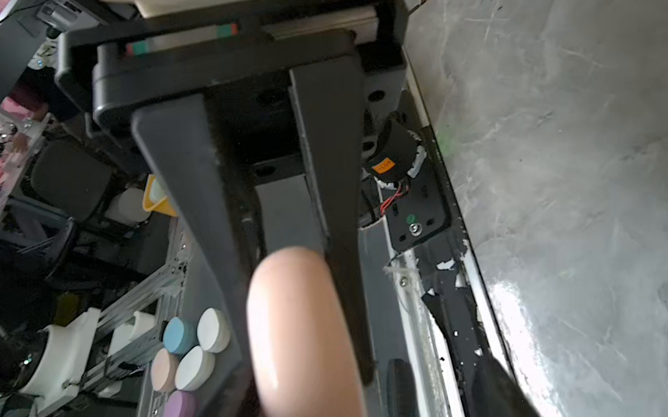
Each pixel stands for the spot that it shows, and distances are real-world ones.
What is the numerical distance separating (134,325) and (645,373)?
0.767 m

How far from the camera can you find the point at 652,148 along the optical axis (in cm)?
31.5

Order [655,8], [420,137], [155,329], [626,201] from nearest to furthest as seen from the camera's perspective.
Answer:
[626,201] → [655,8] → [420,137] → [155,329]

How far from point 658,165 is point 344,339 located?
333 millimetres

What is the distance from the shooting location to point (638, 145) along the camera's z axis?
1.060ft

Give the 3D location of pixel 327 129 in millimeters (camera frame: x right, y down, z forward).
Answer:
(-2, -21, 114)

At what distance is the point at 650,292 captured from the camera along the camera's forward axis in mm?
291

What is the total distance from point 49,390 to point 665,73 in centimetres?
104.1

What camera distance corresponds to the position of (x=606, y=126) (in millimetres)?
346

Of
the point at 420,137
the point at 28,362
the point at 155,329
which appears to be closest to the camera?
the point at 420,137

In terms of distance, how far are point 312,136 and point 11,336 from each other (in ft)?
3.214

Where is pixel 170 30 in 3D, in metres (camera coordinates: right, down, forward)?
(-0.046, -0.047, 0.116)

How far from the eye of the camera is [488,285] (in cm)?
37.7

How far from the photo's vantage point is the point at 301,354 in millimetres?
92

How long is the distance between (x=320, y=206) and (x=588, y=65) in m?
0.383

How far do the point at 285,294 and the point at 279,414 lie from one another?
2.2 cm

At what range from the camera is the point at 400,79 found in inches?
5.58

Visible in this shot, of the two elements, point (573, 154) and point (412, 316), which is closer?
point (573, 154)

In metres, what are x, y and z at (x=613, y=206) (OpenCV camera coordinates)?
(0.222, -0.002, 0.323)

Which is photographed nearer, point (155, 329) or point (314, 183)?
point (314, 183)

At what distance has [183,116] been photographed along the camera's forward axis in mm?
110

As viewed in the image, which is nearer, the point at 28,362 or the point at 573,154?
the point at 573,154

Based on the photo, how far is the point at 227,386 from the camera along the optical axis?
9.3cm
